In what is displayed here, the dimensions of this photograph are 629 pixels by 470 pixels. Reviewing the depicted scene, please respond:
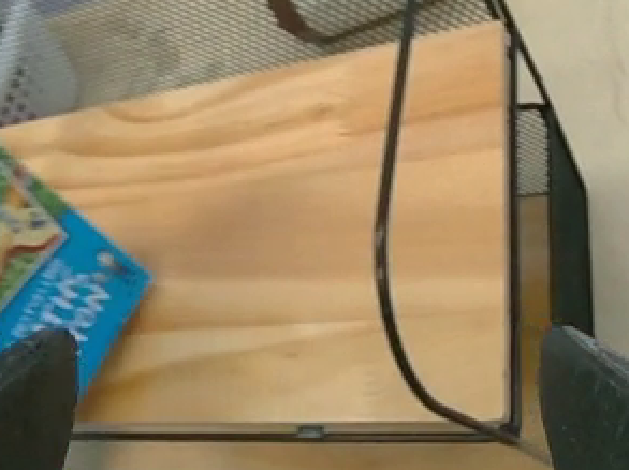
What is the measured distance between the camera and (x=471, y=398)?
26.8 centimetres

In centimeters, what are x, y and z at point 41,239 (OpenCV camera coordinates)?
(-9.6, 0.2, 29.7)

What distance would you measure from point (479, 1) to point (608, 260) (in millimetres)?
181

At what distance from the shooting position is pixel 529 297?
0.356 m

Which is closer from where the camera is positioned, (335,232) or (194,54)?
(335,232)

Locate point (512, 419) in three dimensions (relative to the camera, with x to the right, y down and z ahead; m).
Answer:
(0.062, 0.058, 0.264)

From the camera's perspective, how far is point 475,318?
0.908ft

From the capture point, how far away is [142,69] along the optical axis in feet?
1.999

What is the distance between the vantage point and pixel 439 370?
27.6cm

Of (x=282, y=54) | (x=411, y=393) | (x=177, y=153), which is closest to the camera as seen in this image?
(x=411, y=393)

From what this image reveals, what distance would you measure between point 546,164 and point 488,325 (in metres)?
0.128

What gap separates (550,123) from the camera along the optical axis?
37.9cm

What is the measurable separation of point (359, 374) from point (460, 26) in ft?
0.467

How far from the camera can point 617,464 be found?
110 millimetres

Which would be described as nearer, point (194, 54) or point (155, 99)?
point (155, 99)

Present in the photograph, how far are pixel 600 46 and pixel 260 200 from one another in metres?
0.255

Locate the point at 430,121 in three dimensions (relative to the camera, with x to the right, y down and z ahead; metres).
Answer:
(0.043, -0.042, 0.313)

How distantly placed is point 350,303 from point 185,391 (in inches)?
2.87

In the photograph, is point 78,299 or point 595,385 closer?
point 595,385

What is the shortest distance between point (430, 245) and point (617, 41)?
0.834ft

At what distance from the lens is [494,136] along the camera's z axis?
0.979ft

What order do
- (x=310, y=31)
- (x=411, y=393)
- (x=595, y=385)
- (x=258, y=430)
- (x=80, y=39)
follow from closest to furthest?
(x=595, y=385)
(x=411, y=393)
(x=258, y=430)
(x=310, y=31)
(x=80, y=39)

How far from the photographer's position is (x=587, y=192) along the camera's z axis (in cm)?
45.3
